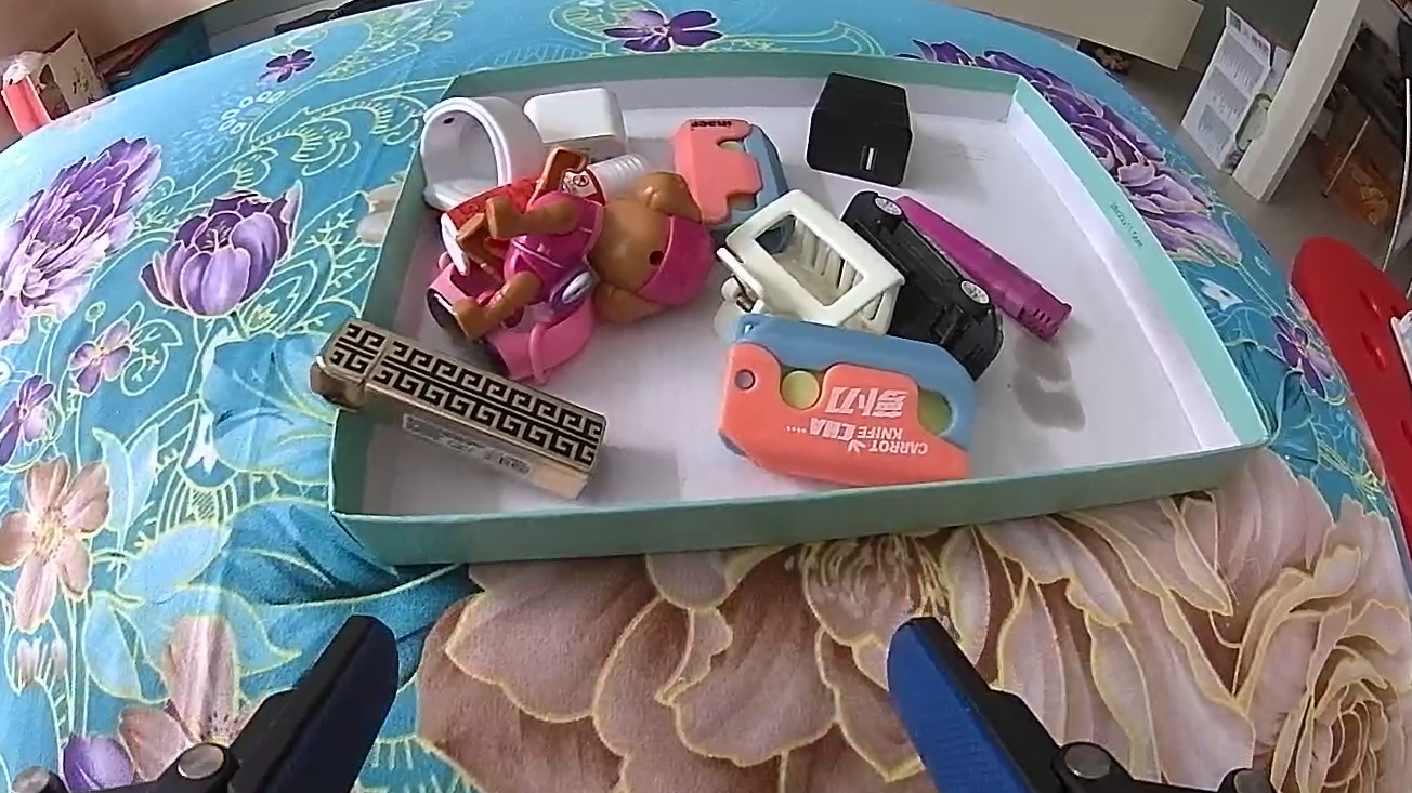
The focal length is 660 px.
<question>After a quarter turn clockwise of the image, which of the black toy car or the black charger cube at x=858, y=128 lies closer to the left edge?</question>
<answer>The black toy car</answer>
<question>In a frame centered on the pink toy dog with image x pointing right, is the x coordinate of the white plug adapter negative or positive?</question>
<answer>Positive</answer>
<question>Suppose the picture is mirrored left-to-right. Is the pink toy dog then to the right or left of the purple lighter?</question>
<answer>Right</answer>
<question>In Hebrew reading order, which of the black charger cube at x=858, y=128 or the shallow teal box lid would be read last?</question>
<answer>The black charger cube</answer>
<question>Tallying items from right to left across the image, does the white plug adapter get tallied before the shallow teal box lid?</question>
<answer>No</answer>
